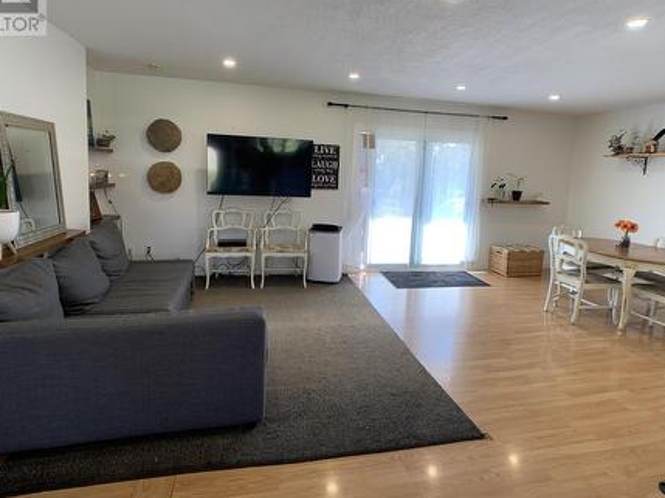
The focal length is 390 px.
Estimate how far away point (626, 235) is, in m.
4.059
